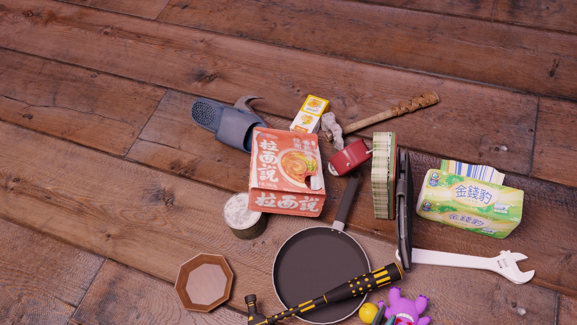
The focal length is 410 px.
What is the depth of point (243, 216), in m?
0.90
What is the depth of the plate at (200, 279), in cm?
89.9
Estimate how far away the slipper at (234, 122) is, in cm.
105.6
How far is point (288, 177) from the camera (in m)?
0.91
